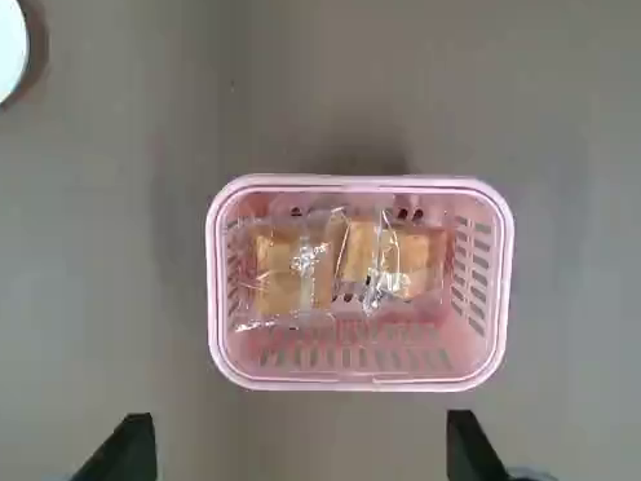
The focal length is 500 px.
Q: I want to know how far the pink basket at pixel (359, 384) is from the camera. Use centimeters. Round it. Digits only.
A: 46
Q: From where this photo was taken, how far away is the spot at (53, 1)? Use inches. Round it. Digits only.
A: 22
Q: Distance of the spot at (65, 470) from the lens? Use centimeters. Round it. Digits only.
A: 66
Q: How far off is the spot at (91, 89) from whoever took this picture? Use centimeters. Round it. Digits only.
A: 58
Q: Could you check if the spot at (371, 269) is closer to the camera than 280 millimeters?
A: No
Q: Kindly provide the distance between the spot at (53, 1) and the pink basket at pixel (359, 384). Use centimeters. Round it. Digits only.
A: 53
